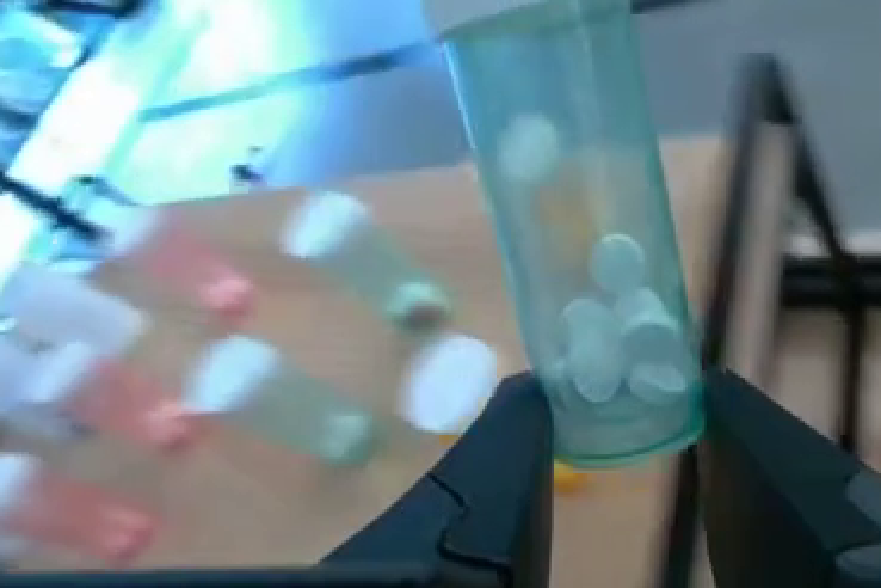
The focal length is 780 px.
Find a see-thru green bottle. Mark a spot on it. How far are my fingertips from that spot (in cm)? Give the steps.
Where the fingertips would meet: at (626, 404), depth ≈ 10.9 cm
See-thru green bottle: at (567, 201), depth ≈ 9.4 cm
Ahead = object depth − fingertip depth = 9.4 − 10.9 = -1.5 cm
Right of the fingertips ≈ -0.9 cm
Down from the fingertips ≈ -2.7 cm
Straight-line distance = √(ahead² + right² + down²) = √((-1.5)² + (-0.9)² + (-2.7)²) = 3.2 cm
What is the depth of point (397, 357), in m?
0.304
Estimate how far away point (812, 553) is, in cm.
6.3
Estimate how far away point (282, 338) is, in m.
0.342
